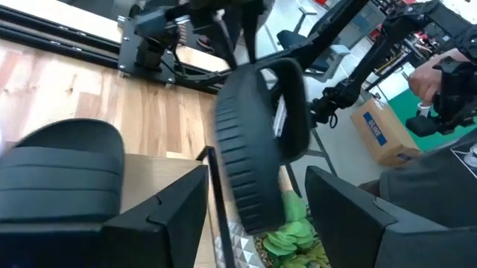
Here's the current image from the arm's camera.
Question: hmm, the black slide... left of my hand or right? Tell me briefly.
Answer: It's left for the black slide.

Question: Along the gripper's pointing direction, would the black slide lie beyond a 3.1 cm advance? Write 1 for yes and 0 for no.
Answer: 1

